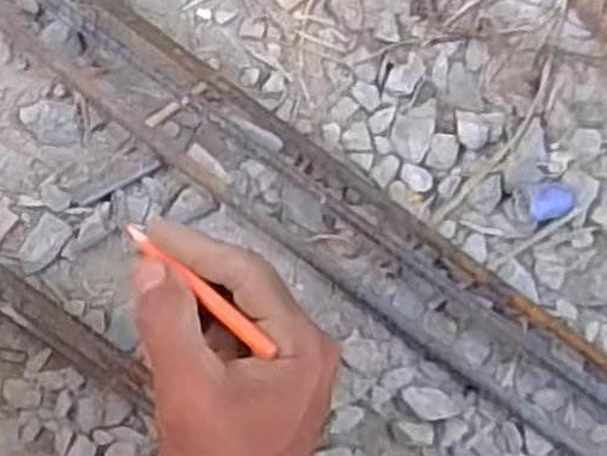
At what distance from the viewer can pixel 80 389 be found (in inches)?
20.29

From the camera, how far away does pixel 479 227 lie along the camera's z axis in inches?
21.30

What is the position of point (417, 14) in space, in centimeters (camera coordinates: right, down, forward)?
(5.9, -11.7, 51.6)

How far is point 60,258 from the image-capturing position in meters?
0.50

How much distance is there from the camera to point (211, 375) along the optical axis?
37.6 centimetres

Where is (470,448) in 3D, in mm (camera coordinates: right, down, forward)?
(89, 124, 561)

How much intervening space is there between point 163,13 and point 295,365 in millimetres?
212

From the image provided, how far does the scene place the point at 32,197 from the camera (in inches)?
19.20

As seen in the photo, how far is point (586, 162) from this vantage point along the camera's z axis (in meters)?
0.55

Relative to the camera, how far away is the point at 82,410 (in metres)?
0.52

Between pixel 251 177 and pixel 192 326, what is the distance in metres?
0.15

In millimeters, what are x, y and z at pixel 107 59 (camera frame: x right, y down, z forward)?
(-107, -92, 485)

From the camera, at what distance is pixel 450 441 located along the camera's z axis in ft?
1.83

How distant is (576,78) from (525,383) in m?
0.17

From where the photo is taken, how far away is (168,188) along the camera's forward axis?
505 mm
